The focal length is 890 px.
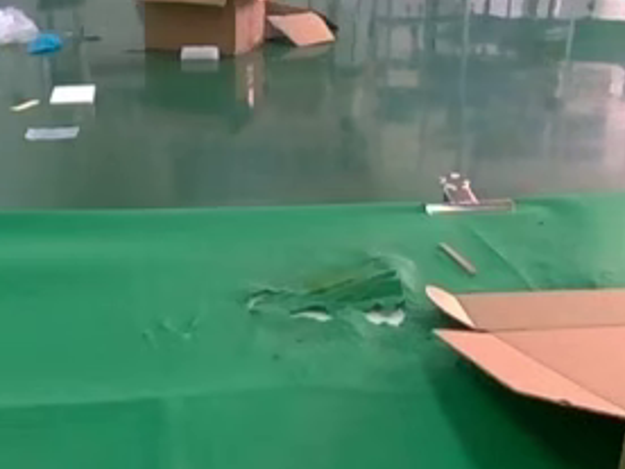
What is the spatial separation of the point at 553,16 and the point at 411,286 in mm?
4214

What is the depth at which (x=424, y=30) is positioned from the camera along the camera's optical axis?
4306 mm

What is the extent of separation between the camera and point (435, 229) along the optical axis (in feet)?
2.650

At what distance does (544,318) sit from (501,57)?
11.530 ft

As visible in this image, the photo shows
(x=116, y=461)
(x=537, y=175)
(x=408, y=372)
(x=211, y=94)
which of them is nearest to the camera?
(x=116, y=461)

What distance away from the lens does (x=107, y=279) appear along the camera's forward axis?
0.682 meters

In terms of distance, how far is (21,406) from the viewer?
0.519 metres

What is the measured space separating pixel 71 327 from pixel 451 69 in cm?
336.0

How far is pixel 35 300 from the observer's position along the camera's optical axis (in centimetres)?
64.8

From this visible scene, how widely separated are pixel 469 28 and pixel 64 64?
6.317ft

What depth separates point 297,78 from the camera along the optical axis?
12.019ft

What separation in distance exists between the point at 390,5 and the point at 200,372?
4.426 m

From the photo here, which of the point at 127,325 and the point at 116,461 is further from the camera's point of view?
the point at 127,325

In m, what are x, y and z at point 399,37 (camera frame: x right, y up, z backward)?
(0.386, 0.899, -4.217)

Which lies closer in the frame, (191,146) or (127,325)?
(127,325)

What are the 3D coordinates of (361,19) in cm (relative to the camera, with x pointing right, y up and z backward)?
(22.6, 105.1, -448.8)

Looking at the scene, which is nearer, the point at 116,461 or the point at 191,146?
the point at 116,461

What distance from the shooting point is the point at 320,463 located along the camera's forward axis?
19.29 inches

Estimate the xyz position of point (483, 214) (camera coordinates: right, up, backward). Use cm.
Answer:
(15.4, 1.8, -85.1)

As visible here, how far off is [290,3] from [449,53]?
0.969m

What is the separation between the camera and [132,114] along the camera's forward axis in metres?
3.234

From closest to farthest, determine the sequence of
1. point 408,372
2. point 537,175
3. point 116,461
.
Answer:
point 116,461 → point 408,372 → point 537,175

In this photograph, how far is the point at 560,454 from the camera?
51.0 cm
